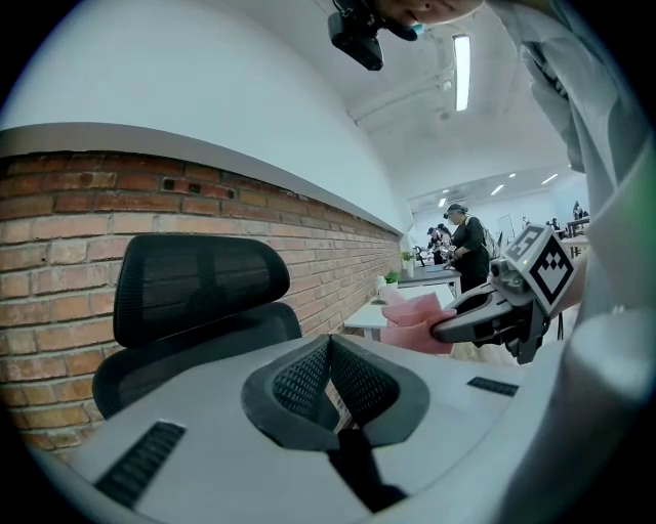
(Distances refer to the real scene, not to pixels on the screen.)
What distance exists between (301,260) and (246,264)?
420 mm

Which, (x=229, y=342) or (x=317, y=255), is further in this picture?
(x=317, y=255)

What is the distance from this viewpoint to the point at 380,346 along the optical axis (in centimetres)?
8.5

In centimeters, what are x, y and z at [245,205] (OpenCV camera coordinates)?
(-33.6, -21.3, 54.7)

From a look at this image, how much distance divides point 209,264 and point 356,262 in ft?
3.627

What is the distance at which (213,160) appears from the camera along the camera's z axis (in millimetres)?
373

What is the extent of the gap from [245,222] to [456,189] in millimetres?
4269

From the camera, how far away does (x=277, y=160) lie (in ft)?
1.700

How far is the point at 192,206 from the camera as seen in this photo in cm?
38.2

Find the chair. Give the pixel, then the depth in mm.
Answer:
(196, 298), 238 mm

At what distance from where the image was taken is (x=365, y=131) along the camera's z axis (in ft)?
7.316

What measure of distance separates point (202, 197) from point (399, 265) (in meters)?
2.988

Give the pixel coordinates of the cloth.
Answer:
(416,318)

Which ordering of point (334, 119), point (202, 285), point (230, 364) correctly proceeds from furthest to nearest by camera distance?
point (334, 119) → point (202, 285) → point (230, 364)

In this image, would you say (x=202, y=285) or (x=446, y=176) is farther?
(x=446, y=176)

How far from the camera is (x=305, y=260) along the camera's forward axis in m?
0.786

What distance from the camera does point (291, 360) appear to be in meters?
0.071

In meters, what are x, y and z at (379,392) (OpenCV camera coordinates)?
(0.025, 0.066, 0.060)

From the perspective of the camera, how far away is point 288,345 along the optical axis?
0.088 meters
